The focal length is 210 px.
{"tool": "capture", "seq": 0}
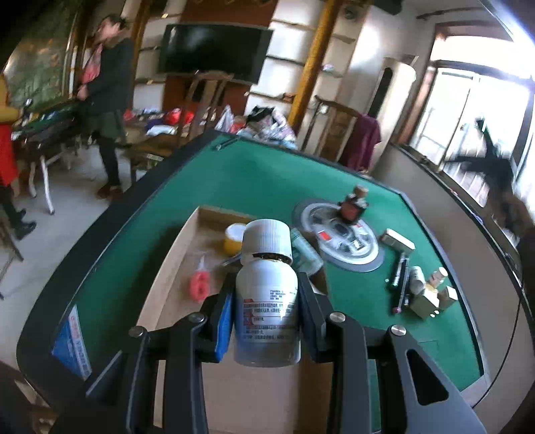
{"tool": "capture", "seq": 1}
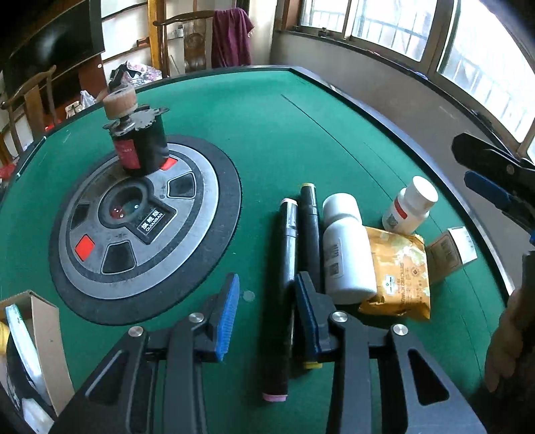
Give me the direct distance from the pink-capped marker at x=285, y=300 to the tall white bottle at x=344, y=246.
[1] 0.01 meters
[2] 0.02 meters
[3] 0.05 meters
3
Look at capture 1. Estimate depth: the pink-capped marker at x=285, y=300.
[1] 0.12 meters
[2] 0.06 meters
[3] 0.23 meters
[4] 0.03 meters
1
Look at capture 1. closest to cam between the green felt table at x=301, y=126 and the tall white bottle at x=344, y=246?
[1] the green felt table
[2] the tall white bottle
2
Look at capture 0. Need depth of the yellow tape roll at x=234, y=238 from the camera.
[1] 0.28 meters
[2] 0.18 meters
1
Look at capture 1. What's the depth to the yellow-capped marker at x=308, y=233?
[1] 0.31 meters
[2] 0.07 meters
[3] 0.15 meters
3
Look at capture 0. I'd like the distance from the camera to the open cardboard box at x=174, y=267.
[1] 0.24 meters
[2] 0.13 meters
1
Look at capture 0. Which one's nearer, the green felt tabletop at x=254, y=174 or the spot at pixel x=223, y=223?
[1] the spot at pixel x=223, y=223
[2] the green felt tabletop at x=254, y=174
1
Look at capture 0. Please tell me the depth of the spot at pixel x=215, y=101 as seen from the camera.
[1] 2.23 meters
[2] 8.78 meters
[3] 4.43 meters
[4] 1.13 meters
4
